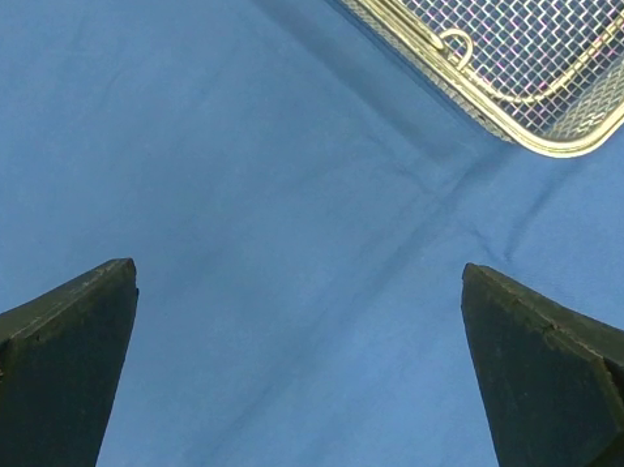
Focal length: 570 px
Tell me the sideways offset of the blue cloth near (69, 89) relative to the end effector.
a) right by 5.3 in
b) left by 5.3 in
b) left by 5.3 in

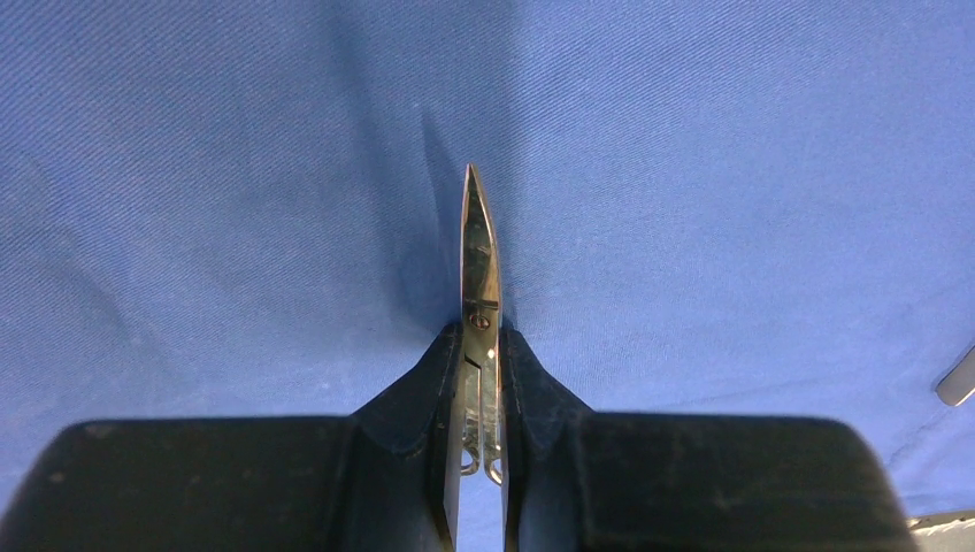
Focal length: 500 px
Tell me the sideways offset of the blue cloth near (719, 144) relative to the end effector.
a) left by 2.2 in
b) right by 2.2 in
b) right by 2.2 in

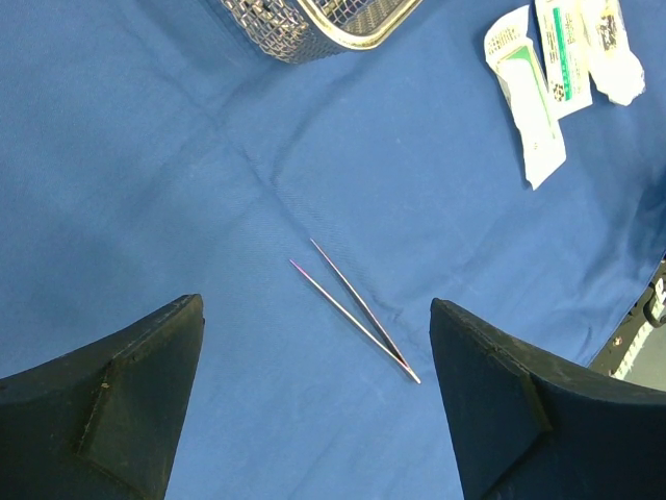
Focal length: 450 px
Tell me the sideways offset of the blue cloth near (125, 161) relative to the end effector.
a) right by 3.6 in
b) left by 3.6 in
b) left by 3.6 in

